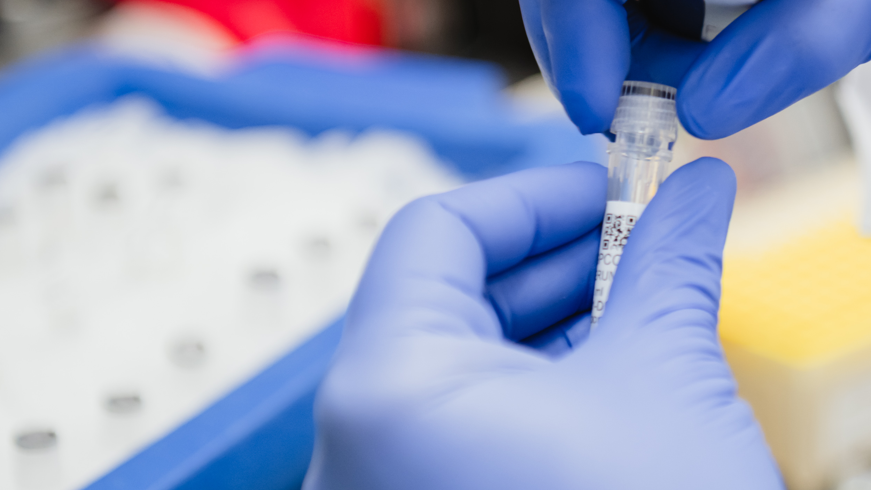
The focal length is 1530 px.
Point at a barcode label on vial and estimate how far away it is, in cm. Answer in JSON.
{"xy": [612, 249], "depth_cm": 26.2}
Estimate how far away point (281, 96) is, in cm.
46.9
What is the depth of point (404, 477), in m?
0.222
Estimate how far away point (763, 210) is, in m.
0.457
